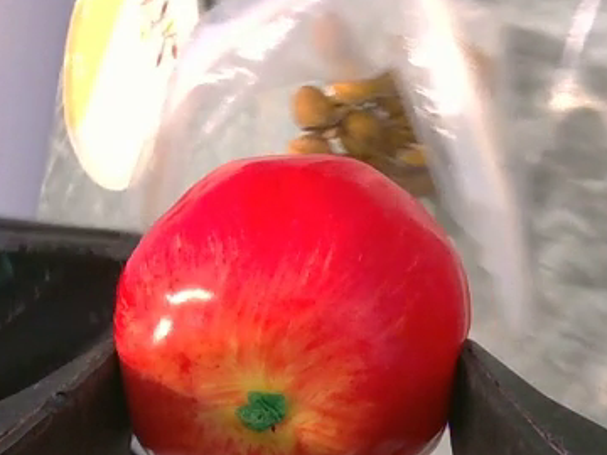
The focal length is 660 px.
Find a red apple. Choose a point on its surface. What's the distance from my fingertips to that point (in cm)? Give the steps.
Where the fingertips would meet: pixel (291, 353), depth ≈ 14.9 cm
Red apple: pixel (292, 315), depth ≈ 11.5 cm
Ahead = object depth - fingertip depth = 11.5 - 14.9 = -3.4 cm
Right of the fingertips ≈ 0.1 cm
Down from the fingertips ≈ -1.1 cm
Straight-line distance = √(ahead² + right² + down²) = √((-3.4)² + 0.1² + (-1.1)²) = 3.6 cm
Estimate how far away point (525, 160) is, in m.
0.31
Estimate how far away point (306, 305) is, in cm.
11.6
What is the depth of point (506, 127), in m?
0.32
